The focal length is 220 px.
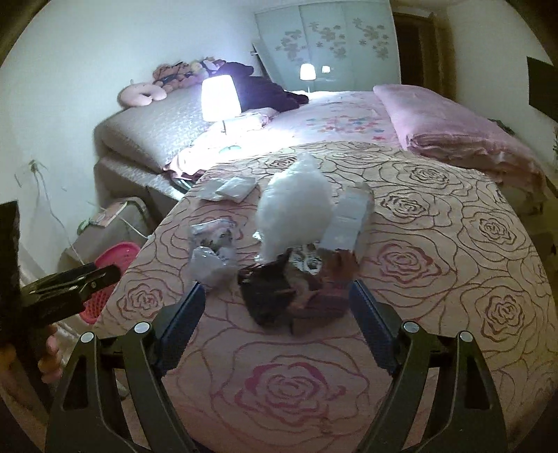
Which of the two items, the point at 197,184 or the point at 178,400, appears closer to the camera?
the point at 178,400

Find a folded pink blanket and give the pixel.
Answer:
(453,135)

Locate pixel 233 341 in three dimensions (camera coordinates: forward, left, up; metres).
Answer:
(0.164, 0.037, -0.096)

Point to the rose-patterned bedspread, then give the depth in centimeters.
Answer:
[436, 244], 19.4 centimeters

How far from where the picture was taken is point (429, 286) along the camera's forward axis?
163mm

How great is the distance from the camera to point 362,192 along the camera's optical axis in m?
0.234

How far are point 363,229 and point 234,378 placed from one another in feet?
0.585

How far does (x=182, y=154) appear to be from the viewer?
3.167 feet

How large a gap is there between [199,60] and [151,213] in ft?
5.450

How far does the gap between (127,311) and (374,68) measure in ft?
12.502

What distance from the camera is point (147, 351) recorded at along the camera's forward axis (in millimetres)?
59

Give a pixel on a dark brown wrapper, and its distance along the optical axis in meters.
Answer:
(268,296), 0.165 meters

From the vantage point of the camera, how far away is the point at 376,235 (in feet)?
0.732

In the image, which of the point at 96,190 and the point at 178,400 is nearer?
the point at 178,400

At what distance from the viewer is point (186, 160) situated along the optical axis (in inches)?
36.88

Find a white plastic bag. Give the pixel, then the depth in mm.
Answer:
(292,209), 195 mm

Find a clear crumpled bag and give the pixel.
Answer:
(209, 265)

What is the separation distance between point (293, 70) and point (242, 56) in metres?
1.007

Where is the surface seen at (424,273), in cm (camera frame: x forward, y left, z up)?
(17.5, -14.6, -4.3)

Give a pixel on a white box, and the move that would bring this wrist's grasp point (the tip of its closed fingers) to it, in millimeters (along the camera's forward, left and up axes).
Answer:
[345, 223], offset (70, -64, 42)

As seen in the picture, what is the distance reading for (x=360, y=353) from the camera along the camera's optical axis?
5.42 inches

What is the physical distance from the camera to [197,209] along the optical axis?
0.320 meters

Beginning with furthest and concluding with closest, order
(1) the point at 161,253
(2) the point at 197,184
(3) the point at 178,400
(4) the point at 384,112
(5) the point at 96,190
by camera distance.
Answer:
(4) the point at 384,112
(5) the point at 96,190
(2) the point at 197,184
(1) the point at 161,253
(3) the point at 178,400
